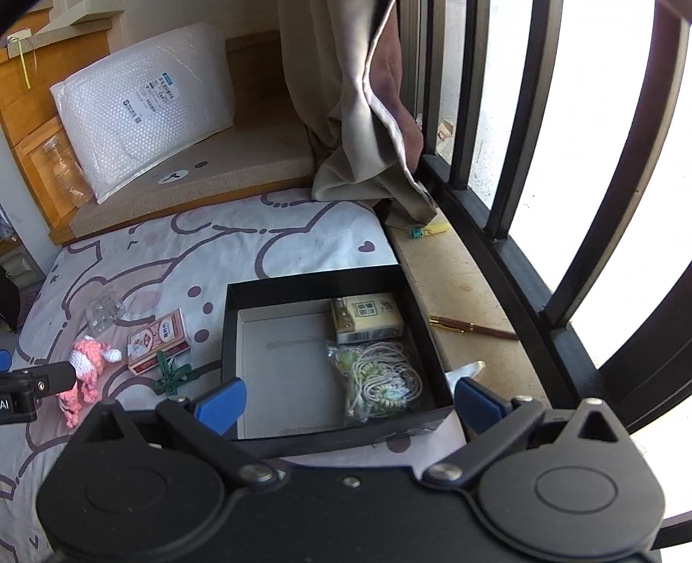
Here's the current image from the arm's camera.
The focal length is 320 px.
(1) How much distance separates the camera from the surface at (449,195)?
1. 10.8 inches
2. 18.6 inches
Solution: 2
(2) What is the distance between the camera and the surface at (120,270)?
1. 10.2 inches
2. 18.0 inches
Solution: 2
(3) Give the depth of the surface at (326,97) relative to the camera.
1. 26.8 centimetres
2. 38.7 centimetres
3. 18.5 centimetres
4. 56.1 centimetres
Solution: 4
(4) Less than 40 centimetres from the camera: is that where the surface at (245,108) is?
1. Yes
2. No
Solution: 2
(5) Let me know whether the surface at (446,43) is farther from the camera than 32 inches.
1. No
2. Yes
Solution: 1
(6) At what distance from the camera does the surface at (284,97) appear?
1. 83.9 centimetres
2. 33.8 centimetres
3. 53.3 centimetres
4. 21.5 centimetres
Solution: 1
